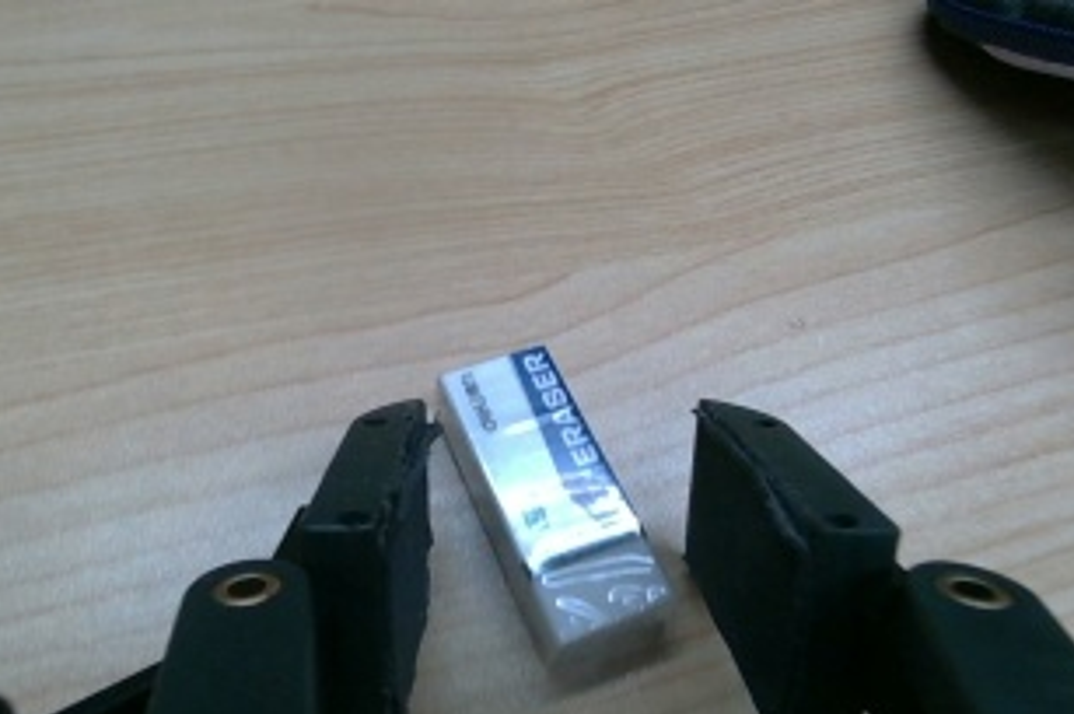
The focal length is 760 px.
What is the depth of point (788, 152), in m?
0.159
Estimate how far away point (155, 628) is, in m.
0.103
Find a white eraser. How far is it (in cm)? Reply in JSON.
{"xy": [550, 509], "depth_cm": 10.2}
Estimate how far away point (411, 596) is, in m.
0.080
